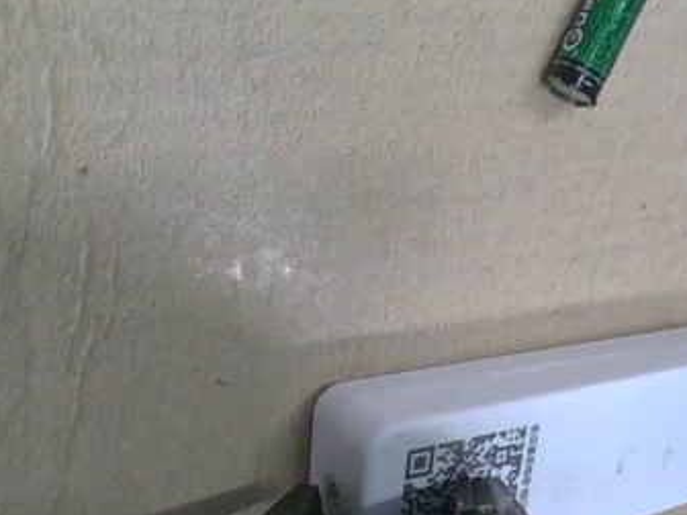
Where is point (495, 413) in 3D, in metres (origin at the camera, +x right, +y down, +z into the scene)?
(0.026, 0.027, 0.146)

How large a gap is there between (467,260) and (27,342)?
2.97 inches

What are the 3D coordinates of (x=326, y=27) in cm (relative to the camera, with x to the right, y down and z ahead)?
(-0.2, -3.4, 13.6)

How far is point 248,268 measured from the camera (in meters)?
0.140

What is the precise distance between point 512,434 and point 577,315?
0.040m

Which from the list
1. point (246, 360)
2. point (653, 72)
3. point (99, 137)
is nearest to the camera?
point (99, 137)

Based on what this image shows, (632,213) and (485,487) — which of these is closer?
(485,487)

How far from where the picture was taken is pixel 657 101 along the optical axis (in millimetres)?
173

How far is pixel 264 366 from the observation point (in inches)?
5.77

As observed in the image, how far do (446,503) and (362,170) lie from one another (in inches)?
2.27

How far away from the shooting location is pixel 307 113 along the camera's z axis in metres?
0.138

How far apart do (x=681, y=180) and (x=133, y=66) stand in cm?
11.6

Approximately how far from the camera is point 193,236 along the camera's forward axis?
13.4 cm

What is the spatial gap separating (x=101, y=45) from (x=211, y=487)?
71mm

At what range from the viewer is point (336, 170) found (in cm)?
14.3

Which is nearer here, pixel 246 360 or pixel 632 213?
pixel 246 360

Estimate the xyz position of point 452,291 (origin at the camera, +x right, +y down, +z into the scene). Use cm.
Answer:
(2.0, 0.6, 16.1)

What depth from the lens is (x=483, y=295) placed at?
0.165m

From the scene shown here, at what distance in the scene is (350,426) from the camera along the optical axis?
0.462 feet

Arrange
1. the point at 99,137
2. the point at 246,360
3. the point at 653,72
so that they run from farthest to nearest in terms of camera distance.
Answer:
the point at 653,72, the point at 246,360, the point at 99,137

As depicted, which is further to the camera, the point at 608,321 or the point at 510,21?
the point at 608,321

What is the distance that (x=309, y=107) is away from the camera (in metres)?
0.138

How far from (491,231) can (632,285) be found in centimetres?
4.4
